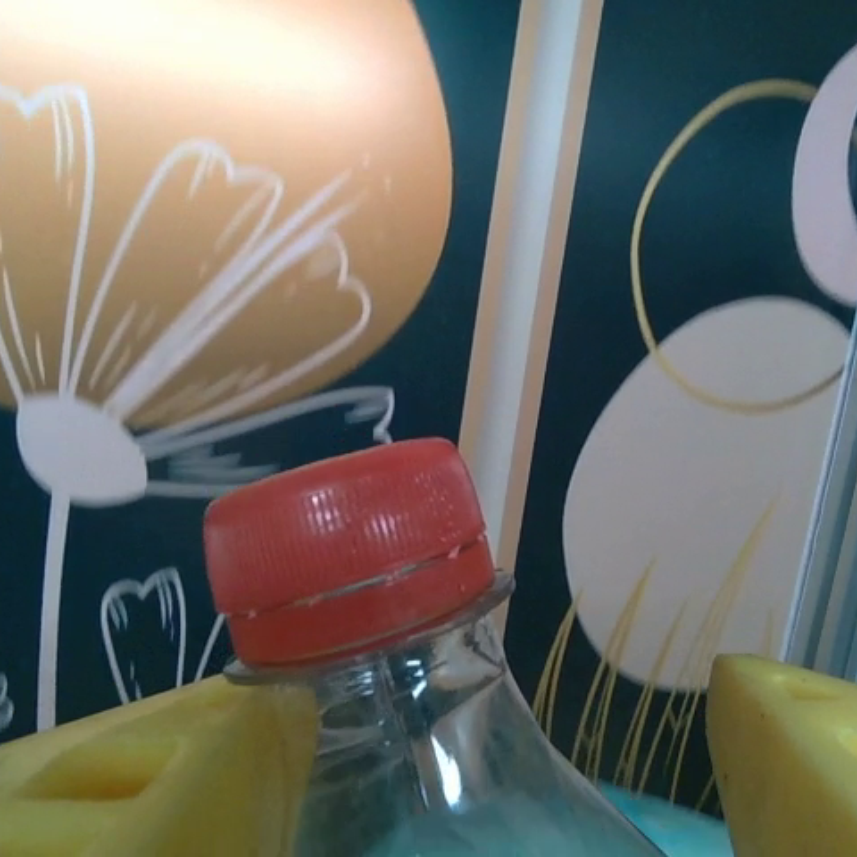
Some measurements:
Side of the red-capped bottle the gripper is on (as seen in the image): right
In the image, the sideways direction away from the red cap at (338, 554) for the gripper is right.
